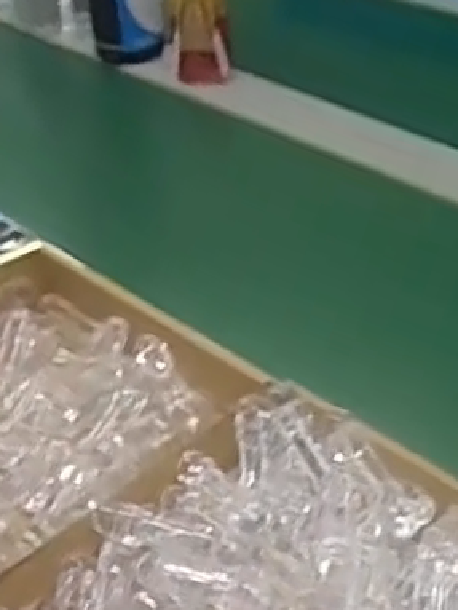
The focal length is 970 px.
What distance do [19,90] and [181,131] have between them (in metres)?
0.222

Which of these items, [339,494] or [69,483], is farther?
[69,483]

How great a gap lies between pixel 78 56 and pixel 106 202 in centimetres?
17.6

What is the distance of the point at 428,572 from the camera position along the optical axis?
0.495 meters

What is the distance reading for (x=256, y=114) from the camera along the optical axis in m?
1.142

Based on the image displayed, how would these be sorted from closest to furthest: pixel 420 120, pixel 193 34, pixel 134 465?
1. pixel 134 465
2. pixel 193 34
3. pixel 420 120

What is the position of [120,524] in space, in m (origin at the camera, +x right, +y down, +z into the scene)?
(-0.064, 0.129, 0.564)

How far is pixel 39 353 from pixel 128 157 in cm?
52.0

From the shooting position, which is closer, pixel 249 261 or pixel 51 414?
pixel 51 414

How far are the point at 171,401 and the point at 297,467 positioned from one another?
121 millimetres

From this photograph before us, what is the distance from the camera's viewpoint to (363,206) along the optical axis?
1087mm

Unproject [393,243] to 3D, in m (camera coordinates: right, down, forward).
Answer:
(0.179, -0.064, 1.080)

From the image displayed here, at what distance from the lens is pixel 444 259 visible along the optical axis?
1.062 metres

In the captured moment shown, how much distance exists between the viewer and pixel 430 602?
48.6cm

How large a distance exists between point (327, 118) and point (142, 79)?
24.2 cm

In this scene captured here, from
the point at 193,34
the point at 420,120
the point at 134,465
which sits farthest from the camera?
the point at 420,120

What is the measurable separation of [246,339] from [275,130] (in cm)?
23.5

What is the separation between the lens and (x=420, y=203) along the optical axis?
1.064 metres

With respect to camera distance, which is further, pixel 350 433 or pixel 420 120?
pixel 420 120

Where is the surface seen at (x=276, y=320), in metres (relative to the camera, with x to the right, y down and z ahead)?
(0.056, 0.019, 1.141)

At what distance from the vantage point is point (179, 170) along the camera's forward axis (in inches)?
46.87

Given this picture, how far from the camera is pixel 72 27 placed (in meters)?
1.294

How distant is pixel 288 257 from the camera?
3.719ft
